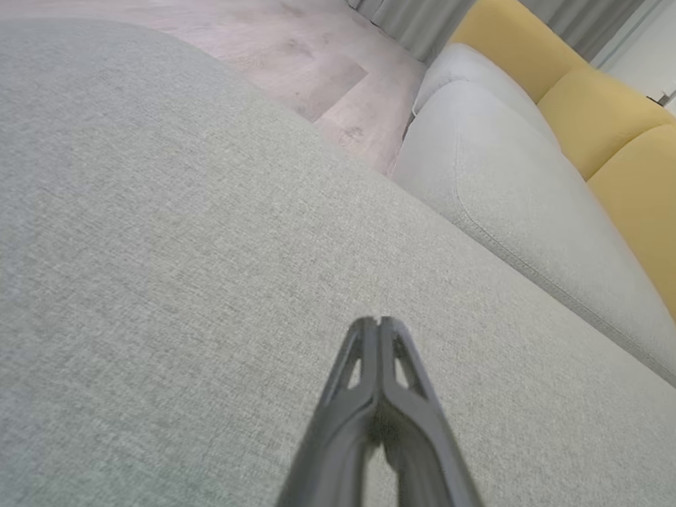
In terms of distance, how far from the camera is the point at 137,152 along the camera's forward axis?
23.7 cm

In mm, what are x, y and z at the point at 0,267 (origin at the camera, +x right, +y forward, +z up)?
(-112, 155, -5)

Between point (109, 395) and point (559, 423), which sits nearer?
point (109, 395)

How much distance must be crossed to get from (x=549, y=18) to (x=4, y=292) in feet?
12.368

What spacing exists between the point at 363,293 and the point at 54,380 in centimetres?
14.4

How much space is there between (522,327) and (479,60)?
6.773 feet

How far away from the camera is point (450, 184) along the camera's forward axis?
2.183 ft

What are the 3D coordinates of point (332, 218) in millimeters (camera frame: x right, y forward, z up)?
(-3, 285, 22)

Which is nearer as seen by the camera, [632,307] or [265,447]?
[265,447]

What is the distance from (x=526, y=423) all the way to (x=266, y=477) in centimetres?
15.4

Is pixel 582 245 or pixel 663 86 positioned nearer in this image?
pixel 582 245

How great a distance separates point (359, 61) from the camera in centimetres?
229.8

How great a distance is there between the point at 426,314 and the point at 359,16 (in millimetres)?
3394

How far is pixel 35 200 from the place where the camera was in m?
0.183

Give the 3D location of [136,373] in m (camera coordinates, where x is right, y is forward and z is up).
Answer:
(-0.067, 0.150, -0.040)

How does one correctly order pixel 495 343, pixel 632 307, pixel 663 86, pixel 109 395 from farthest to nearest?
pixel 663 86 → pixel 632 307 → pixel 495 343 → pixel 109 395

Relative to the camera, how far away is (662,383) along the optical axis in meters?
0.427

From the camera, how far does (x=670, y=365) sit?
61.3 centimetres

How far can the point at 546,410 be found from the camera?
24.7 cm

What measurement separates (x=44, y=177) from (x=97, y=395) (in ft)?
0.342

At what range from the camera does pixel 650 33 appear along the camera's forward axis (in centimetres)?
254.6

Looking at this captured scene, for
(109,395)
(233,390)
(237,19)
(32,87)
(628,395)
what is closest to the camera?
(109,395)

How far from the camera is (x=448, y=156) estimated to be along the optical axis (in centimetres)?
78.0
